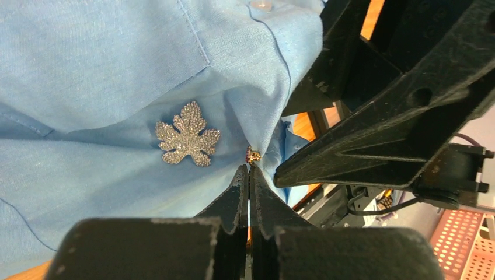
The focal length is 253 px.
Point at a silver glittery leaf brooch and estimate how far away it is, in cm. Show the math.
Pixel: (187, 142)
Endpoints: (173, 116), (204, 166)
Apparent size = √((204 - 173)² + (166 - 116)²) = 59 px
Actual size ≈ 4.4 cm
Distance from the camera = focal length × actual size / apparent size = 253 × 4.4 / 59 = 18.9 cm
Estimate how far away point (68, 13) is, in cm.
12.1
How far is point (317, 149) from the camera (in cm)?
12.6
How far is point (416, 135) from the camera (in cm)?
13.0
